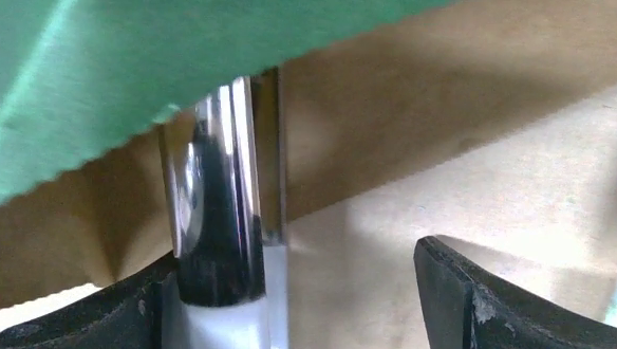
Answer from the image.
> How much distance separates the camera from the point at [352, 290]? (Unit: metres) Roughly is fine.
0.16 metres
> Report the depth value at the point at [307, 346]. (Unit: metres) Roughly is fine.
0.16 metres
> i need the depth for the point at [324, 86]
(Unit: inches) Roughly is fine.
6 inches
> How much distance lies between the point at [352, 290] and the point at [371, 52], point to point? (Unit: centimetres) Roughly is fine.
8 centimetres
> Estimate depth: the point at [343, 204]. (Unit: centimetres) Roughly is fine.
16 centimetres
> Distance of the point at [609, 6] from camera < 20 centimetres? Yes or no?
yes
